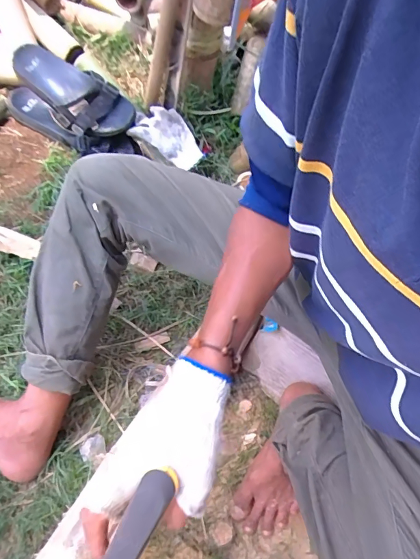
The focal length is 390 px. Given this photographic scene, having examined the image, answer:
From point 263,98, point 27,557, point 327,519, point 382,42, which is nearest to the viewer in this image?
point 382,42

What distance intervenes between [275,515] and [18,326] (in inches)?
21.56

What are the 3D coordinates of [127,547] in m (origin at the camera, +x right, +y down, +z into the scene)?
(-0.060, 0.195, 0.287)

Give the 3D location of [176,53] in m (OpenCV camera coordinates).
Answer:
(-0.069, -0.462, 0.805)

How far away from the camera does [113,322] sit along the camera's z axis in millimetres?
777

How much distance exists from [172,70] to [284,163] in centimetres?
65.2

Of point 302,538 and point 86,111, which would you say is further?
point 86,111

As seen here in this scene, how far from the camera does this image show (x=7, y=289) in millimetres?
737

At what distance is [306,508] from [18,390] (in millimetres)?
499

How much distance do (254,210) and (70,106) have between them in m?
0.63

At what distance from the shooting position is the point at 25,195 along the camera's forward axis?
2.660 ft

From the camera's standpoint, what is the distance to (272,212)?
38.7cm

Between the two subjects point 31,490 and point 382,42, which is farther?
point 31,490

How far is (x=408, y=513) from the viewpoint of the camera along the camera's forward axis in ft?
1.27

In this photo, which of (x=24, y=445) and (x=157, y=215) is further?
(x=24, y=445)

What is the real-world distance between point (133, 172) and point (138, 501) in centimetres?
41.2

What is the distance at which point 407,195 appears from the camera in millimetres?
212

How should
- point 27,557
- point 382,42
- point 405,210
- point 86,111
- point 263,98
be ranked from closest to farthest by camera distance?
point 382,42 → point 405,210 → point 263,98 → point 27,557 → point 86,111

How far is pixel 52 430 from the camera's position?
2.006 feet

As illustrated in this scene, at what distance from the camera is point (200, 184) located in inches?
22.69

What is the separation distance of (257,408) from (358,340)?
1.396 feet

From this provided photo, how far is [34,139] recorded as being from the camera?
85.3 cm

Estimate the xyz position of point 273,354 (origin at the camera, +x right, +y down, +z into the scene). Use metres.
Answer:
(0.116, 0.137, 0.722)
